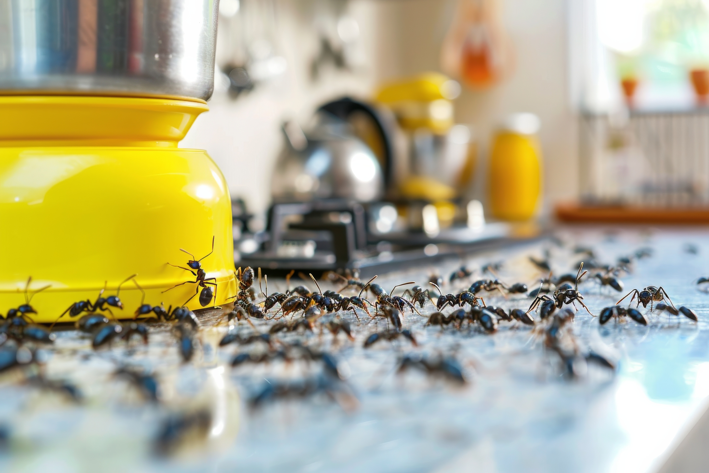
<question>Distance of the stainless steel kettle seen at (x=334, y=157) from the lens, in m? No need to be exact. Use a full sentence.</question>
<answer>The stainless steel kettle seen at (x=334, y=157) is at a depth of 1.62m.</answer>
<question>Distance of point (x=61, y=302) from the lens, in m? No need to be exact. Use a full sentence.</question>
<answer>Point (x=61, y=302) is at a depth of 1.01m.</answer>
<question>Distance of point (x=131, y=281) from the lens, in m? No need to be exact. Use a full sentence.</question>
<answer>Point (x=131, y=281) is at a depth of 1.02m.</answer>
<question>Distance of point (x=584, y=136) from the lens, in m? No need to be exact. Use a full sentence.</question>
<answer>Point (x=584, y=136) is at a depth of 2.34m.</answer>
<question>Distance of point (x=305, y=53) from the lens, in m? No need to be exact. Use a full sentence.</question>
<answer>Point (x=305, y=53) is at a depth of 1.99m.</answer>
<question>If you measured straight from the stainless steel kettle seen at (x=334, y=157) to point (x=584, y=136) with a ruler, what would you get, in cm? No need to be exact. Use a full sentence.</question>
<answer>The distance separating the stainless steel kettle seen at (x=334, y=157) and point (x=584, y=136) is roughly 91cm.</answer>
